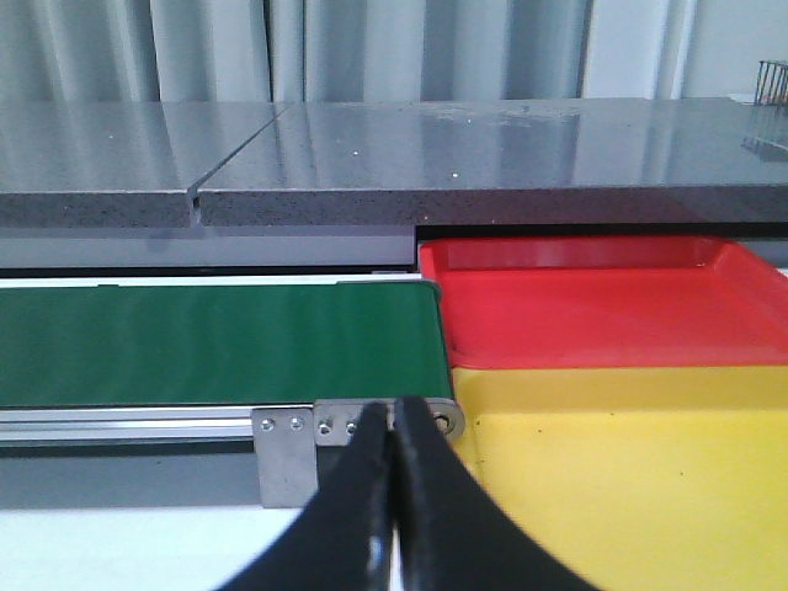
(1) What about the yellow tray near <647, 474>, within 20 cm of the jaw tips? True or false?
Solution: false
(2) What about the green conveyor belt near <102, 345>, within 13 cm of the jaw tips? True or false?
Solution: false
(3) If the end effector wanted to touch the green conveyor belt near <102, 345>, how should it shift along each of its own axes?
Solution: left: 18.6 cm / down: 10.2 cm / forward: 24.7 cm
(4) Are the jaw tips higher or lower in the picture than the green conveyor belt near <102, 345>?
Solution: lower
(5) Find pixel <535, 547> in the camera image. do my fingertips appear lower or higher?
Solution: higher
